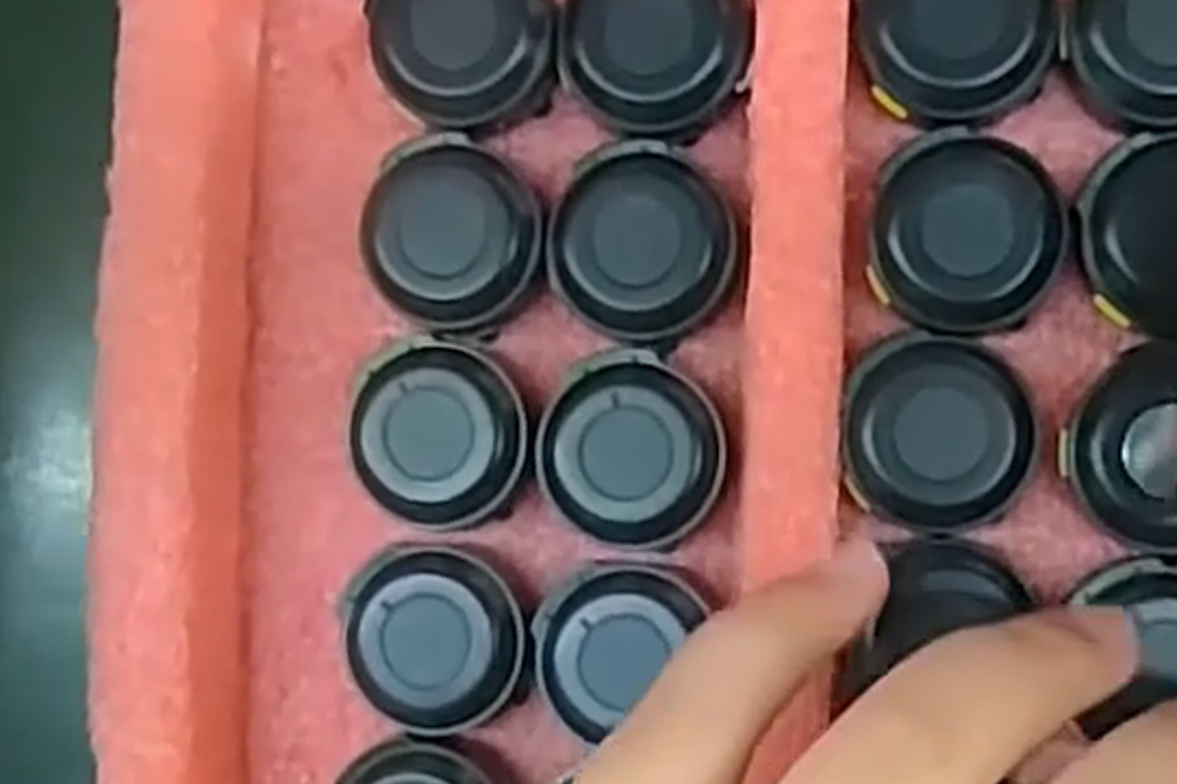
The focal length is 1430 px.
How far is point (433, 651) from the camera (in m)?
0.224
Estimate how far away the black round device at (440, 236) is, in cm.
22.9
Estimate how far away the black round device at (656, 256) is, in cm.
22.5
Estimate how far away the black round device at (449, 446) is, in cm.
23.0
